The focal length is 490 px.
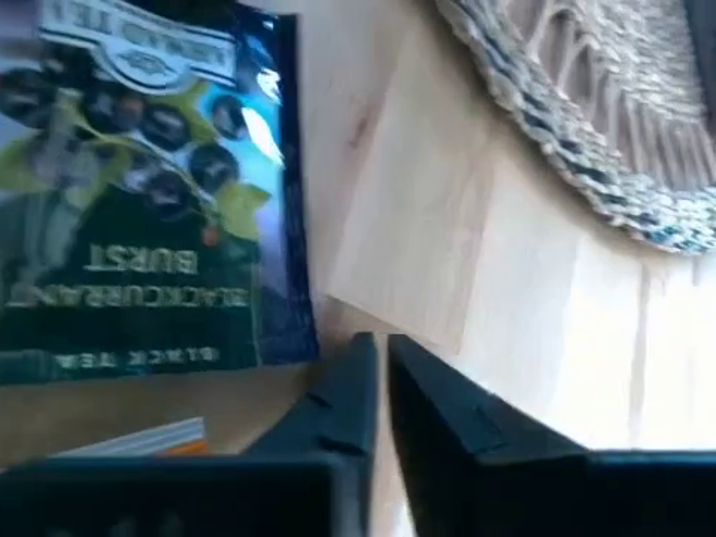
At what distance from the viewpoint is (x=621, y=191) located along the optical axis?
166 millimetres

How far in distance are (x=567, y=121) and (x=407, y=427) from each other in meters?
0.115

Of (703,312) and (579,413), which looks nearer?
(579,413)

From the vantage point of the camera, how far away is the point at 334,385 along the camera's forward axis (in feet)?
0.254

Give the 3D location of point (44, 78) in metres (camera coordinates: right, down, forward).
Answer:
(-0.050, -0.030, 0.075)

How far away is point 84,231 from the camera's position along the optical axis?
75 mm

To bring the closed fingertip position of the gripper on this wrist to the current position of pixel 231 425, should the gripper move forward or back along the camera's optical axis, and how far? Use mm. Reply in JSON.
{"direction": "back", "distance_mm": 21}

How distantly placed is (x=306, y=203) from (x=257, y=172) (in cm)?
1.2

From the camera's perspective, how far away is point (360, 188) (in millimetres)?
111

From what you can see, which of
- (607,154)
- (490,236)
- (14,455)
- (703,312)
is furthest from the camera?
(703,312)

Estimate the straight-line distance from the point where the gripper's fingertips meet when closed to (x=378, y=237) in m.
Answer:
0.027

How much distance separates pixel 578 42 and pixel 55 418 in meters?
0.182

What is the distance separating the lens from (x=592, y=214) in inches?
6.63

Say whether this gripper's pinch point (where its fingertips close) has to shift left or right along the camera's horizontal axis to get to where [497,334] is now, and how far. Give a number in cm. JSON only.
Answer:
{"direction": "right", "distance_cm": 3.1}

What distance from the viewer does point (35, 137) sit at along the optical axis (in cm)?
7.3

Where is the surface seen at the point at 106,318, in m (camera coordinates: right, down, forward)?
(-0.040, 0.008, 0.075)

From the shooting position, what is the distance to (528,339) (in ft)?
0.464

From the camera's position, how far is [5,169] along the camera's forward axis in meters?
0.070

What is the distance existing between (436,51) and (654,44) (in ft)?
0.410

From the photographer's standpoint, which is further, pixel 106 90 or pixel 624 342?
pixel 624 342

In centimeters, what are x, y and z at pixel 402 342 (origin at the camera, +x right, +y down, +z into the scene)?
(0.9, 1.5, 10.0)

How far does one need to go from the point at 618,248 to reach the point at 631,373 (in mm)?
45

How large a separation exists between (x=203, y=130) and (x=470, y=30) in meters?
0.084

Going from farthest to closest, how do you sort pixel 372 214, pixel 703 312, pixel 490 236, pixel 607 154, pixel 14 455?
pixel 703 312 → pixel 607 154 → pixel 490 236 → pixel 372 214 → pixel 14 455

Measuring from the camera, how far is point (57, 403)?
0.239 feet

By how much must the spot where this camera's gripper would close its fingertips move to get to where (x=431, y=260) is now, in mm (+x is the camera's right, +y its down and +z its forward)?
(12, -21, 13)
